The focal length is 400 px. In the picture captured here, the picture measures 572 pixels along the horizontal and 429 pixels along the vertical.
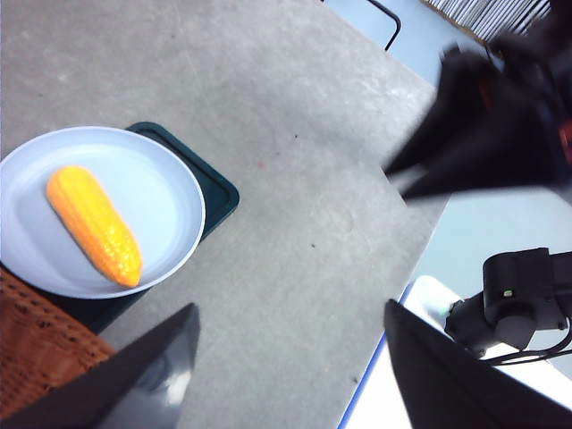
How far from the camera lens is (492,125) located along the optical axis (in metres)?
0.225

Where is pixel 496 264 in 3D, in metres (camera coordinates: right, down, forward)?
(0.224, 0.055, 0.448)

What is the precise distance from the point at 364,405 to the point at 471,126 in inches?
12.21

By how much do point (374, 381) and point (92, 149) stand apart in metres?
0.409

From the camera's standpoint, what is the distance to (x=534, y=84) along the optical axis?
0.216 m

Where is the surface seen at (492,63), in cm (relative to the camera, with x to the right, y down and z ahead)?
(11.9, -9.1, 24.4)

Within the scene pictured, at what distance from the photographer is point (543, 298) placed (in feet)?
1.304

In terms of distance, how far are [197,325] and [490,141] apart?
186 millimetres

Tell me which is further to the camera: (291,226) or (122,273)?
(291,226)

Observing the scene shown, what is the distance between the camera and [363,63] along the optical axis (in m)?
0.810

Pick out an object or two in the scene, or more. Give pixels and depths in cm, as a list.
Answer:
- plate (171,174): 48.7 cm
- corn (94,224): 39.3 cm
- black tray (215,183): 51.2 cm
- basket (31,343): 31.2 cm

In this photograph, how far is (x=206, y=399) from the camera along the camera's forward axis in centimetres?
37.5

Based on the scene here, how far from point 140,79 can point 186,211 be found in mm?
224

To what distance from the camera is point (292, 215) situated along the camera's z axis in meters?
0.533

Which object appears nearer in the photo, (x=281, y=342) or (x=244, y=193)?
(x=281, y=342)

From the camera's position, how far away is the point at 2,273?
31.3 centimetres

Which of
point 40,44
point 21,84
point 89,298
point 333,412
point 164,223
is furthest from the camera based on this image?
point 40,44

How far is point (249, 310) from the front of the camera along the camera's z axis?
1.440ft
